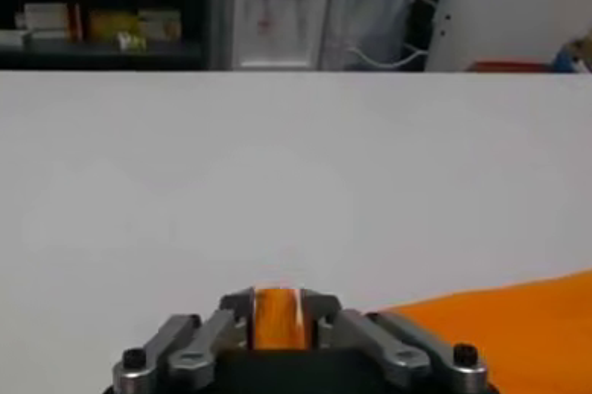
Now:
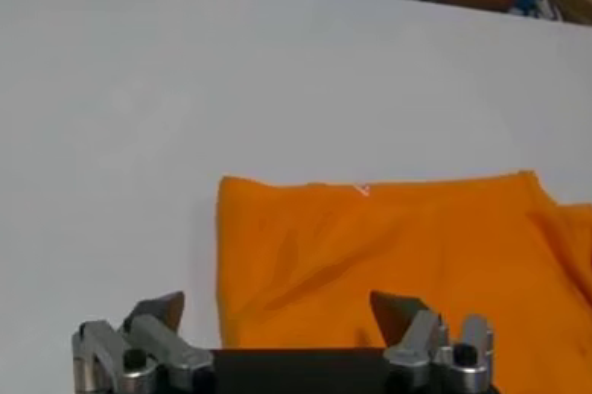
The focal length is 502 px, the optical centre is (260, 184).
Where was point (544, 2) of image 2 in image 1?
[580, 64]
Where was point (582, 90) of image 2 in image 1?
[545, 134]
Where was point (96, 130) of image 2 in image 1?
out of view
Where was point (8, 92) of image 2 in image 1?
out of view
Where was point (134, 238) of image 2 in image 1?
out of view
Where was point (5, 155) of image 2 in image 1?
out of view
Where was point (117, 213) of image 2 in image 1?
out of view
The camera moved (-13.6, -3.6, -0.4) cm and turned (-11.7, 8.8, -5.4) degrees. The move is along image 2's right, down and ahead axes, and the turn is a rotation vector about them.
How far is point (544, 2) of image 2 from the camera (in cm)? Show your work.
Same point in image 1: (580, 64)
Lens distortion: small
Corrected for the turn = (580, 64) rotated by (11.7, -8.8, 5.4) degrees = (511, -8)
Shift in x = 511 - 544 = -33 px
Pixels from centre = 511 - 260 = 251 px
Depth = (focal length · move right - pixels from centre · move ahead) / shift = (502 · (-13.6) - 251 · (-0.4)) / (-33) = (-6827.2 - (-100.4)) / (-33) = -6726.8 / (-33) = 203.8 cm
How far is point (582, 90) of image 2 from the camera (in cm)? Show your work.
Same point in image 1: (545, 134)
Lens distortion: small
Corrected for the turn = (545, 134) rotated by (11.7, -8.8, 5.4) degrees = (466, 58)
Shift in x = 466 - 582 = -116 px
Pixels from centre = 466 - 260 = 206 px
Depth = (focal length · move right - pixels from centre · move ahead) / shift = (502 · (-13.6) - 206 · (-0.4)) / (-116) = (-6827.2 - (-82.4)) / (-116) = -6744.8 / (-116) = 58.1 cm
